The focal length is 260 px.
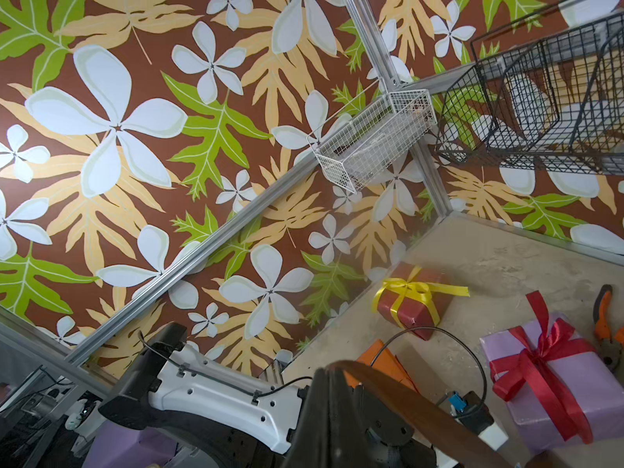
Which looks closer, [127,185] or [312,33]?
[127,185]

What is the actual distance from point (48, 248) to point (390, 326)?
2.573 ft

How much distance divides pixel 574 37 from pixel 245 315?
83.4cm

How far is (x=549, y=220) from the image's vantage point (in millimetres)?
572

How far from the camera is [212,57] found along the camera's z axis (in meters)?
0.584

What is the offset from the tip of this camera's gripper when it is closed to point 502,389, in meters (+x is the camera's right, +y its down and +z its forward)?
(0.263, 0.154, 0.261)

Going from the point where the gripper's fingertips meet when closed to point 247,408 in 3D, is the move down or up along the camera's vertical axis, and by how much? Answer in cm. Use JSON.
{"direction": "down", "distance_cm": 15.1}

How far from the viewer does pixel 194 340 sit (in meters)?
0.738

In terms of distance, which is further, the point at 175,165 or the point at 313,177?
the point at 313,177

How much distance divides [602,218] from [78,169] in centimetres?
104.1

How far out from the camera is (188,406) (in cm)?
32.7

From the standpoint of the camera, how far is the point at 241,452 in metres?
0.453

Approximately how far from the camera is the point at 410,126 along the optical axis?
59.5 centimetres

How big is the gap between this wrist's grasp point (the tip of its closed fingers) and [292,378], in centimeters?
73.2

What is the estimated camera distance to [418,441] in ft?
1.095

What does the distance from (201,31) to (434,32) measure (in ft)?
1.597

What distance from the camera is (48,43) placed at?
19.77 inches

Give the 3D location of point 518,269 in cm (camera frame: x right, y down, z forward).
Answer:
(46.6, 7.5, 56.4)

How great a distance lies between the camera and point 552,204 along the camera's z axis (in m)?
0.542

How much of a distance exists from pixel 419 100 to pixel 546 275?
0.450 meters

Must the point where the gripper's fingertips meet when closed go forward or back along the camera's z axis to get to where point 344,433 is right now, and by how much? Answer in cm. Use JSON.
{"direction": "back", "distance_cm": 3.0}

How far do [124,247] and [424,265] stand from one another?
767 millimetres

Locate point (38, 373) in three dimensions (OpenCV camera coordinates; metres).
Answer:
(-0.713, 0.341, 0.728)

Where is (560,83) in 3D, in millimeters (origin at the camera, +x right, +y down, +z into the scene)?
(389, -220, 388)

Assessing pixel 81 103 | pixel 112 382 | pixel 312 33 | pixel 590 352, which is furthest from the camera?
pixel 112 382

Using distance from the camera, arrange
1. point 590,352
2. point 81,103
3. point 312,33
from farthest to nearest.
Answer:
point 312,33 > point 81,103 > point 590,352

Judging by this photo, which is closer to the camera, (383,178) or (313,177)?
(313,177)
